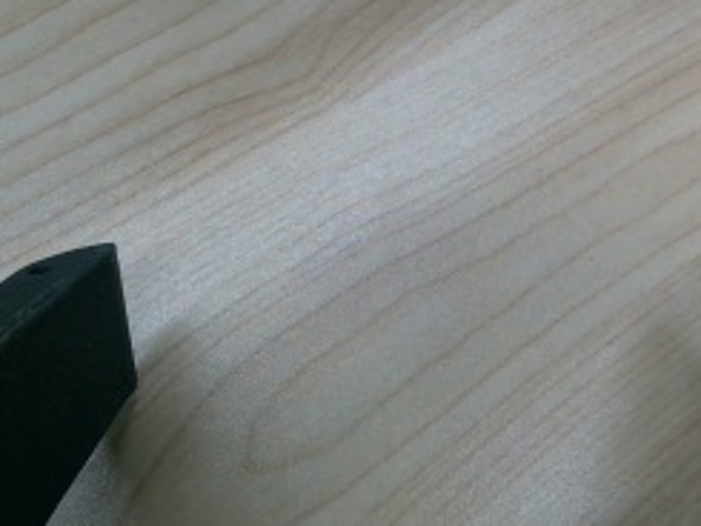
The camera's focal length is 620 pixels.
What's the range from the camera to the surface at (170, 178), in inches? Close to 5.6 in.
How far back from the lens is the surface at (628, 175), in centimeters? It's roughly 14.0 cm from the lens.
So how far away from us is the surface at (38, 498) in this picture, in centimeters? Close to 7.5 cm.
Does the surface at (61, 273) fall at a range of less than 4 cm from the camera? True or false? false
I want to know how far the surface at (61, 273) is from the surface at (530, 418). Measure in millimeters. ~88 mm
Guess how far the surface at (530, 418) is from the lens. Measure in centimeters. The depth is 12.2 cm.
